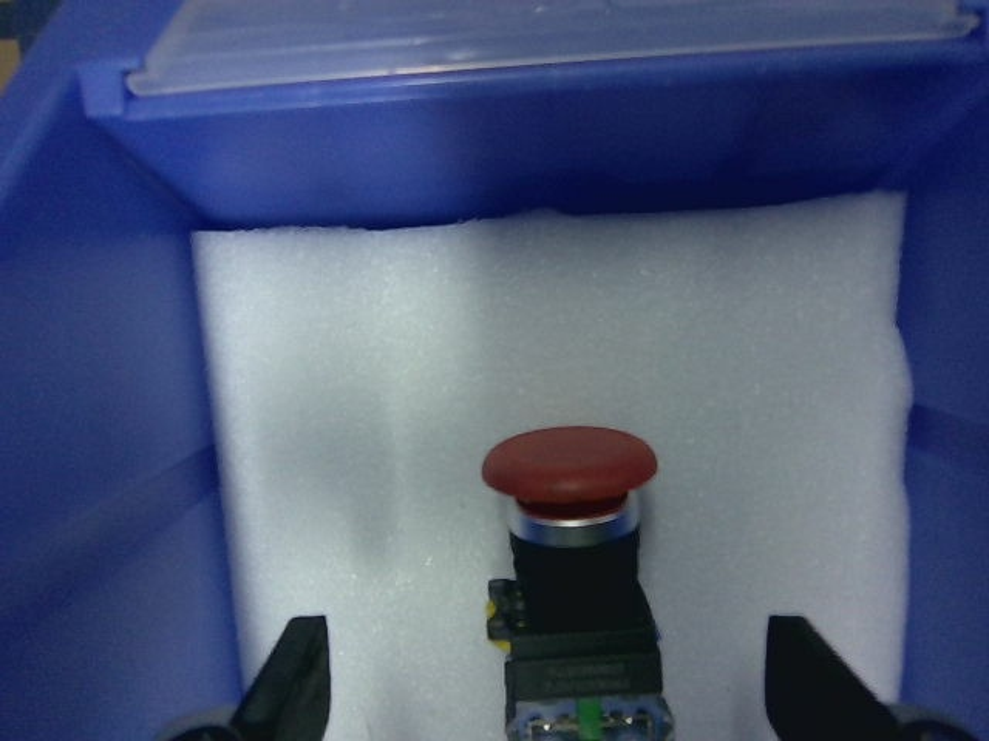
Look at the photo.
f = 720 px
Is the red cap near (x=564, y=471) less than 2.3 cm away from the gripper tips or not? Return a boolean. False
